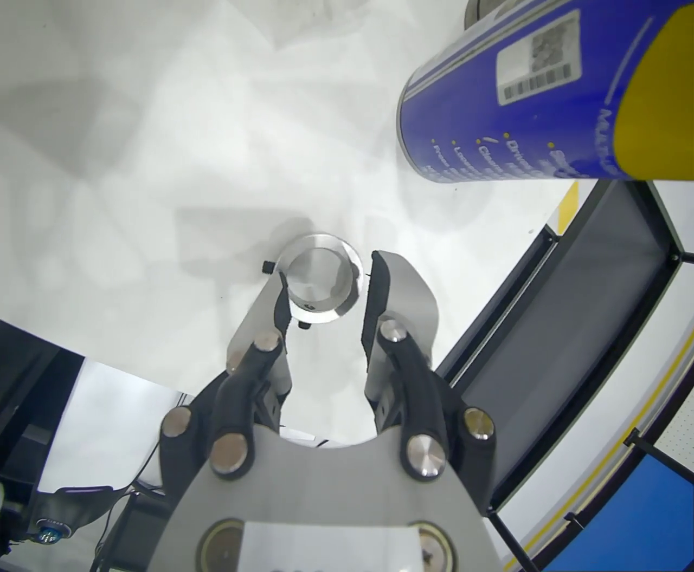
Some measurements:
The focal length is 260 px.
<question>distance camera the spot at pixel (337, 500)
In millimetres, please. Just the number.</question>
<answer>50</answer>
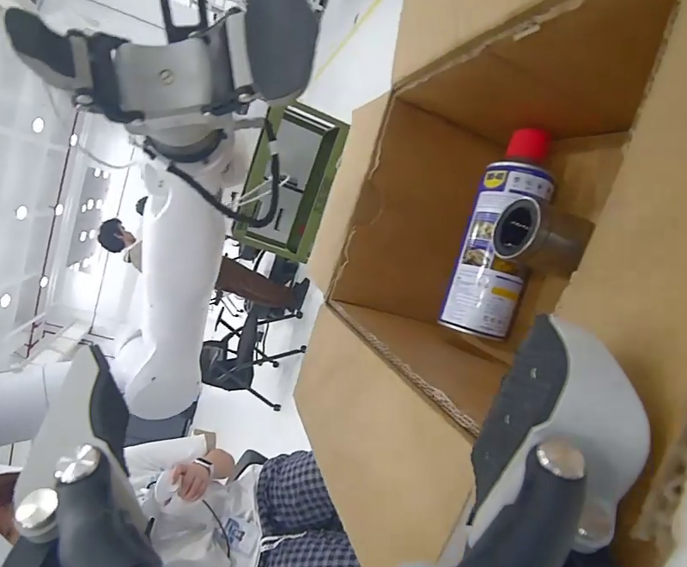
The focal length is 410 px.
<question>distance camera the can at (498, 237)
In millimetres, please. Just the number.</question>
<answer>355</answer>
